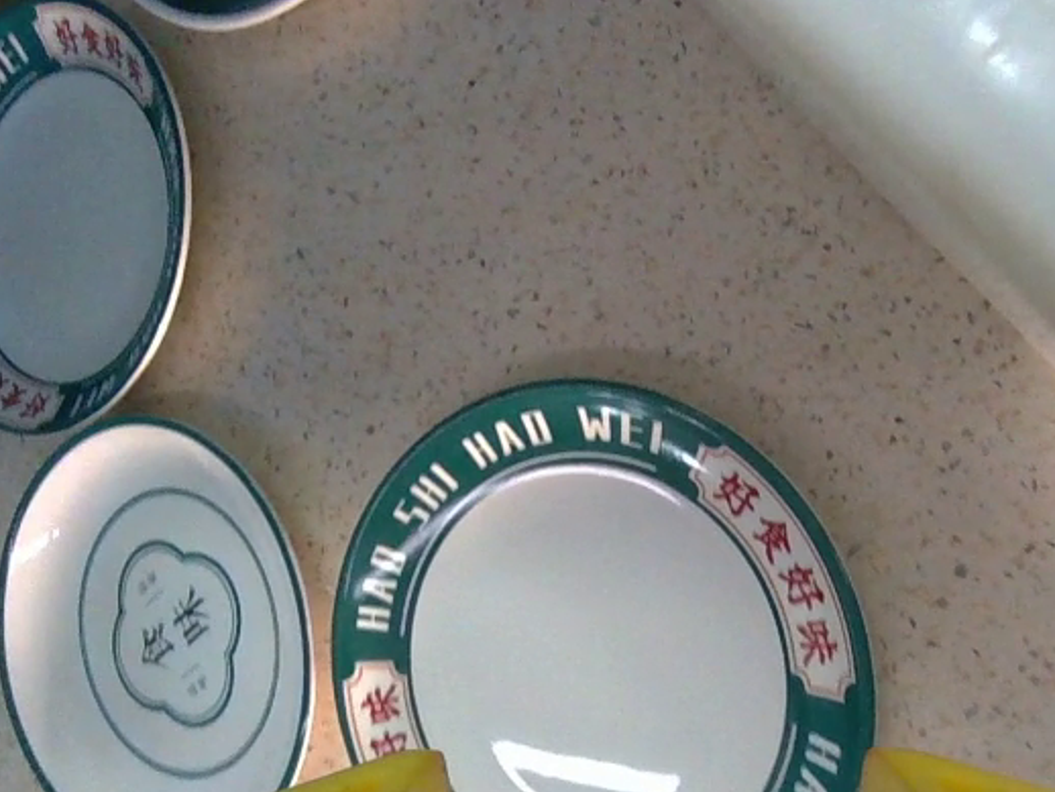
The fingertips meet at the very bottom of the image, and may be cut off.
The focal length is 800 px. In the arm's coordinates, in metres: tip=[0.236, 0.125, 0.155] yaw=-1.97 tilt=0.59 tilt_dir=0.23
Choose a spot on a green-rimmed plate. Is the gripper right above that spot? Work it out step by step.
Green-rimmed plate: at (599, 670)
Spot straight below the gripper: (831, 628)
Offset right in the image ≈ -0.076 m
Offset up in the image ≈ -0.019 m
Image right, in the arm's axes = (cos(yaw), sin(yaw)) = (cos(-1.97), sin(-1.97)) = (-0.389, -0.921)
Image up, in the arm's axes = (-sin(yaw), cos(yaw)) = (0.921, -0.389)
Move = offset right × image right + offset up × image up = -0.076 × (-0.389, -0.921) + (-0.019) × (0.921, -0.389) = (0.012, 0.077) m
Goal = tip + move = (0.236, 0.125) + (0.012, 0.077) = (0.248, 0.202) m
Distance to move = √(0.012² + 0.077²) = 0.078 m
Lined up (within 0.02 m)? 0.078 ≥ 0.02, so no
